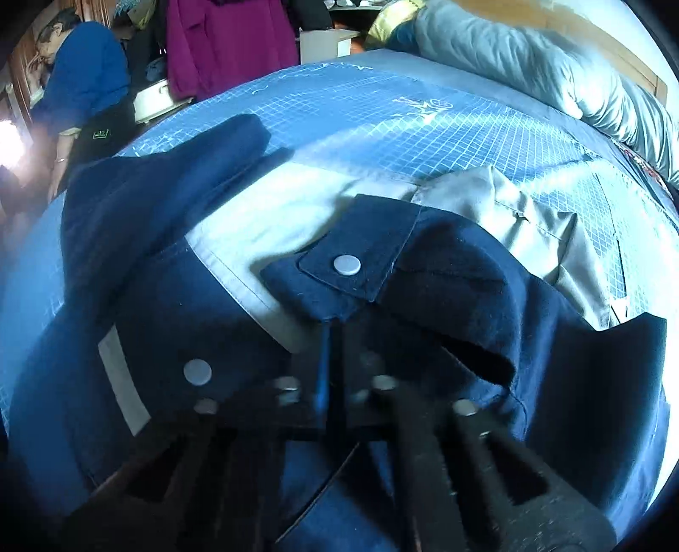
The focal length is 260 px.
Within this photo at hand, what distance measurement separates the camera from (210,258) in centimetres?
14.6

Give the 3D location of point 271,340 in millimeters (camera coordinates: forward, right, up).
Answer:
(118, -30, -30)

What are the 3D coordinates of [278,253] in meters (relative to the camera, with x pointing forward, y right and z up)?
(0.150, -0.033, 0.013)

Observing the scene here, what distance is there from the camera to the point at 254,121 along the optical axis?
0.642 feet

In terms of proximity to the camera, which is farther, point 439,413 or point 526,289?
point 526,289

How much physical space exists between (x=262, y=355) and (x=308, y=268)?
0.049 m

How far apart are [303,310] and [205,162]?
14.1 cm

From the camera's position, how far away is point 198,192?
168 millimetres

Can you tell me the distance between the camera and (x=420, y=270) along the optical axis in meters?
0.124

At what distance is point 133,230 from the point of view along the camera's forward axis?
0.447 ft

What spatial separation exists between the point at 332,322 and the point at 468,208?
4.54 inches

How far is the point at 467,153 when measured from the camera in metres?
0.225

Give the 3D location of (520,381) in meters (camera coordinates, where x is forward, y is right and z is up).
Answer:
(0.090, 0.084, -0.048)

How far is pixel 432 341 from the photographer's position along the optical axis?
106 mm

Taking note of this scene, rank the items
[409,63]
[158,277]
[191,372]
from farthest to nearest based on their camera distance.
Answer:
[409,63] → [158,277] → [191,372]

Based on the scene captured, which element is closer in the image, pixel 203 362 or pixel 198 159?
pixel 203 362

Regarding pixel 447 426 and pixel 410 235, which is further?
pixel 410 235

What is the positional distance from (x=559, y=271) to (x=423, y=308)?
0.125 m

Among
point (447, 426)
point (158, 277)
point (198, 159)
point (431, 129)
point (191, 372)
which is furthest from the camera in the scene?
point (431, 129)

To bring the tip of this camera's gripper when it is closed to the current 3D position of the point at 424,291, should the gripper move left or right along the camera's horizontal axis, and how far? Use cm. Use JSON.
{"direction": "right", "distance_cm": 4.0}

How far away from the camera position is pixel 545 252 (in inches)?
5.75

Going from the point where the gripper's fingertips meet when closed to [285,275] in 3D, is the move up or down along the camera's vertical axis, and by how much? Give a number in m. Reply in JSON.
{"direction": "up", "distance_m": 0.037}

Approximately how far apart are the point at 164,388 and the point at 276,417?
0.238 ft

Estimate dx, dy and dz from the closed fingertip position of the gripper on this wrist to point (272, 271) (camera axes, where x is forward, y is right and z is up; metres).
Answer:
(0.006, -0.034, 0.039)

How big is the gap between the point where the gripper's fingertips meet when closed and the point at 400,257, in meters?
0.056

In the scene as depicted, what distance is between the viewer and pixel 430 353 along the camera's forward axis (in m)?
0.103
